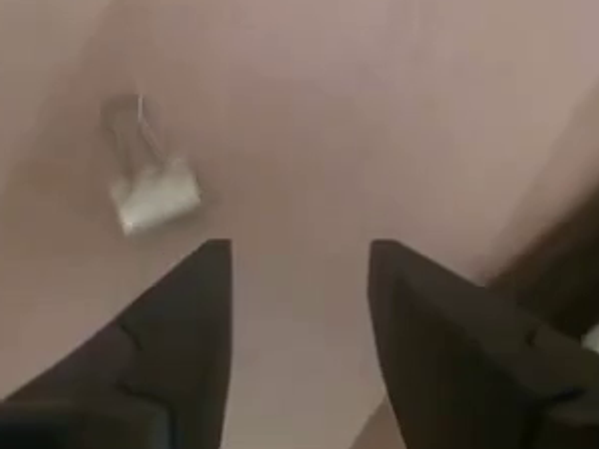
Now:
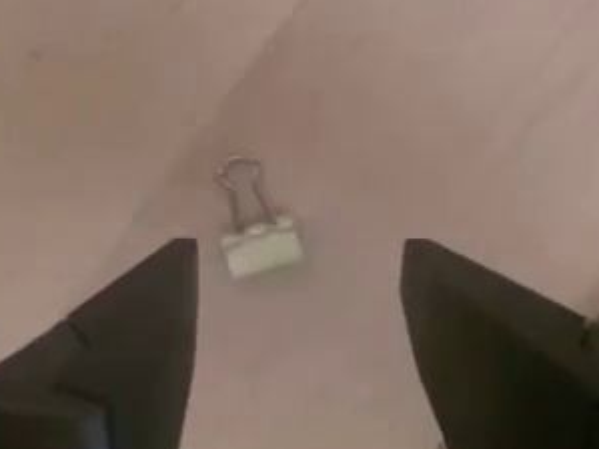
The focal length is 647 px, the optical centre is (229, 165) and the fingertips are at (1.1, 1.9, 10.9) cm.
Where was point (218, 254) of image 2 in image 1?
[108, 204]
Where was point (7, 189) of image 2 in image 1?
out of view
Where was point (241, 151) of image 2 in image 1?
[120, 87]
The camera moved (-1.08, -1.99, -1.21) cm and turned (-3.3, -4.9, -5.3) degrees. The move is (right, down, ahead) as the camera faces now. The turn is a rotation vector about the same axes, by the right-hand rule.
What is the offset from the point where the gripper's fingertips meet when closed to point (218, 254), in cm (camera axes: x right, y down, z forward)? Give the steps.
In image 1: (108, 204)
Lens distortion: small
With the camera's turn undone = (108, 204) rotated by (3.3, 4.9, 5.3) degrees = (163, 158)
Shift in y = 158 - 254 = -96 px
Pixels from centre = 158 - 165 = -7 px
Depth = (focal length * move down - pixels from centre * move ahead) / shift = (647 * (-1.99) - (-7) * (-1.21)) / (-96) = (-1287.53 - 8.47) / (-96) = -1296 / (-96) = 13.5 cm
Right of the camera = (x - centre x) * depth / focal length = (218 - 229) * 13.5 / 647 = -0.2 cm
Down from the camera = (y - centre y) * depth / focal length = (254 - 165) * 13.5 / 647 = 1.9 cm
From the fingertips = (right, down, depth) - fingertips = (-0.2, 1.9, 13.5) - (1.1, 1.9, 10.9) = (-1.3, 0.0, 2.6) cm
Between the fingers? no
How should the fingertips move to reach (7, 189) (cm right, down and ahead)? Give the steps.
In image 1: out of view, so can't triangulate
Depth by eye: about 13.0 cm
Right of the camera = (x - centre x) * depth / focal length = (7 - 229) * 13.0 / 647 = -4.5 cm
Down from the camera = (y - centre y) * depth / focal length = (189 - 165) * 13.0 / 647 = 0.5 cm
From the fingertips = (right, down, depth) - fingertips = (-4.5, 0.5, 13.0) - (1.1, 1.9, 10.9) = (-5.6, -1.4, 2.1) cm
Between the fingers? no
